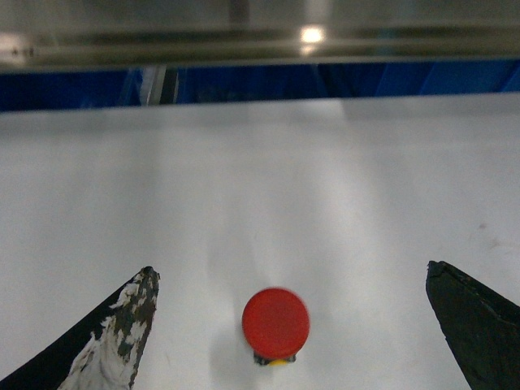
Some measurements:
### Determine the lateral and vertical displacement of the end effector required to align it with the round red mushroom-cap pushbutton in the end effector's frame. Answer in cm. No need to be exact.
left 0; down 8

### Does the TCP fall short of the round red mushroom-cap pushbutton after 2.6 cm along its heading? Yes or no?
Yes.

